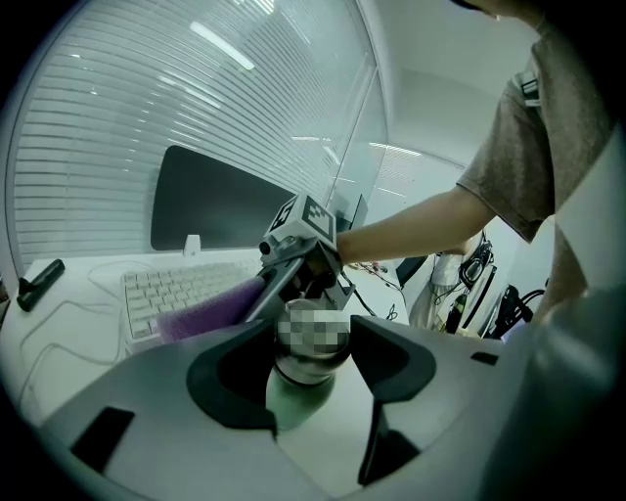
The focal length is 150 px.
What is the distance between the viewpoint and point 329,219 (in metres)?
0.190

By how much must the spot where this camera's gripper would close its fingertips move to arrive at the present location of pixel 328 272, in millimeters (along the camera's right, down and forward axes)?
(10, -27, 57)

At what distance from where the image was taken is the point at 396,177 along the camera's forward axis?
182.3cm

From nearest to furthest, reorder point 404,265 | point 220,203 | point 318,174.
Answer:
point 220,203 → point 318,174 → point 404,265

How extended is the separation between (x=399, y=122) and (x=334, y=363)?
9.265ft

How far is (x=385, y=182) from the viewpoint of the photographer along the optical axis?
1.891 meters

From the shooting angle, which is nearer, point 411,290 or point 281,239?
point 281,239

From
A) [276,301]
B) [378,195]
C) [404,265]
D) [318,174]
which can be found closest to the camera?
[276,301]

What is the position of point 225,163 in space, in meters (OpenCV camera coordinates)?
(-0.219, -0.216, 0.312)

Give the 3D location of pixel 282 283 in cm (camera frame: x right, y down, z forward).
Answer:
(-2.7, 3.1, 12.8)

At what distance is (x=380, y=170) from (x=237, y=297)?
2.401 m

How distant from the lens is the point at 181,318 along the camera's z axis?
0.081m

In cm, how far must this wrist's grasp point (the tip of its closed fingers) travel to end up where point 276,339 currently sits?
4.1

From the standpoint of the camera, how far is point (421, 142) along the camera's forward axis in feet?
5.089

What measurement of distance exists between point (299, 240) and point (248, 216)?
1.191ft

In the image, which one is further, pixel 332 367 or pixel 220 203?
pixel 220 203

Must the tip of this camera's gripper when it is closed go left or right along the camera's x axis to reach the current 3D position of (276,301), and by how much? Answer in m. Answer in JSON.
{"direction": "left", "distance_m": 0.038}

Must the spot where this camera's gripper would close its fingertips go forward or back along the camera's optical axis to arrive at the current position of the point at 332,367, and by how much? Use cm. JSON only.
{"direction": "back", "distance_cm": 3.7}

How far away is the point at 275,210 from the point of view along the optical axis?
55.0 cm

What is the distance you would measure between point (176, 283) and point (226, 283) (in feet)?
0.285

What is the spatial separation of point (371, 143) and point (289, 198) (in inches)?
49.80

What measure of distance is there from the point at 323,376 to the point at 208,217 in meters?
0.421

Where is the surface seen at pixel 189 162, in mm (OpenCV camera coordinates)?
(-268, -189, 240)

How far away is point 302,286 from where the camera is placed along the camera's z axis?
15.0 cm

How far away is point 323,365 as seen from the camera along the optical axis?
2.82 inches

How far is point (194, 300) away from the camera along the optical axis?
0.579 ft

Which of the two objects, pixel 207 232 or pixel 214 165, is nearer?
pixel 214 165
